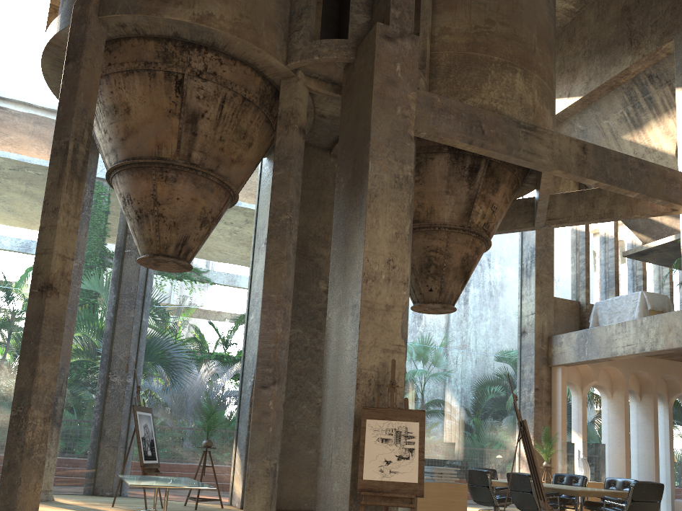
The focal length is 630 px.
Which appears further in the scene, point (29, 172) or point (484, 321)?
point (484, 321)

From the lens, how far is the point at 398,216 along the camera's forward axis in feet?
26.1

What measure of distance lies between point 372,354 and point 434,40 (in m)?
5.74

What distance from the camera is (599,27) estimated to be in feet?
49.4

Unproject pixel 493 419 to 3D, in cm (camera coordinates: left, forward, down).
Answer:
(-1376, 5582, 1473)

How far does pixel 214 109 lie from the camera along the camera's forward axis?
928 centimetres

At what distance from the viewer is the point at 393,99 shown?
837 centimetres

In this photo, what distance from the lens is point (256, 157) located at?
10.2m

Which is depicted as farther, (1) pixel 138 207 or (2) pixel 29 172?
(2) pixel 29 172

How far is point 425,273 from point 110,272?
128 ft

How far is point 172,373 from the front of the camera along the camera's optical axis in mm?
40870

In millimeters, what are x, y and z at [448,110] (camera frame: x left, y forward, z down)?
(-1608, 9829, -2143)

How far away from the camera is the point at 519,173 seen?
37.4 feet

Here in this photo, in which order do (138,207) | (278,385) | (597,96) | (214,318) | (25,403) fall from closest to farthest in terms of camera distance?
(25,403) < (278,385) < (138,207) < (597,96) < (214,318)

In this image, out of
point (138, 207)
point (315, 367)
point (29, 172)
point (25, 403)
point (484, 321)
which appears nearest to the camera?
point (25, 403)

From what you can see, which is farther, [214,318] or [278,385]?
[214,318]

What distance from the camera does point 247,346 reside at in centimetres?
1126

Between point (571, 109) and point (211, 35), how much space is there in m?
9.89

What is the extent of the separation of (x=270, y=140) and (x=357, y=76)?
216cm

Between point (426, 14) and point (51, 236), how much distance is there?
644cm

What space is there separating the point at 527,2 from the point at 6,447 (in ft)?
33.8

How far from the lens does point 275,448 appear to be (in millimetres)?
8108

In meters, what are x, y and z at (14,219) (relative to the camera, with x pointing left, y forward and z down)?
(23.92, 47.30, -2.57)
